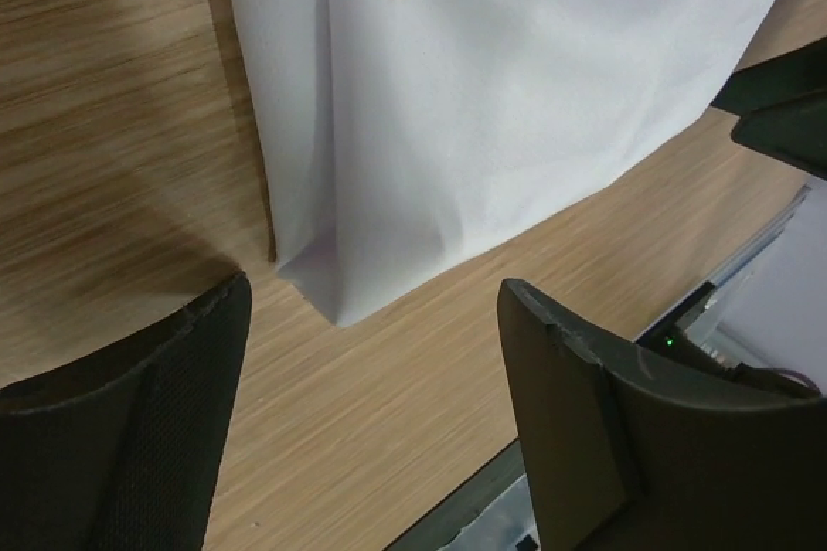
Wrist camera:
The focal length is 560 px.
Distance from the claw tips to the cloth at pixel column 442, row 101 is estimated at 2.0 in.
